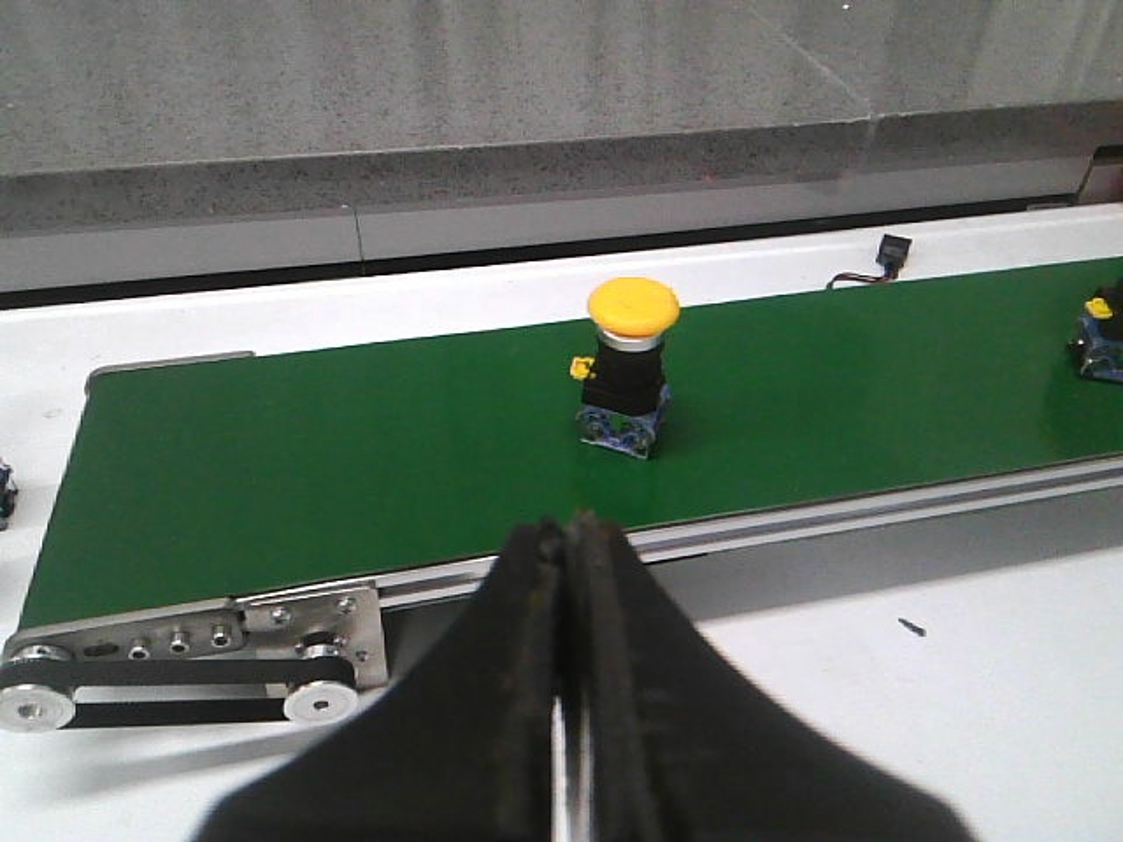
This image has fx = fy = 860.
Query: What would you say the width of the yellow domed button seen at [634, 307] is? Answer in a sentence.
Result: The width of the yellow domed button seen at [634, 307] is 3.6 cm.
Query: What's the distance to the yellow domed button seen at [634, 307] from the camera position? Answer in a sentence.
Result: The range from the camera to the yellow domed button seen at [634, 307] is 34.1 cm.
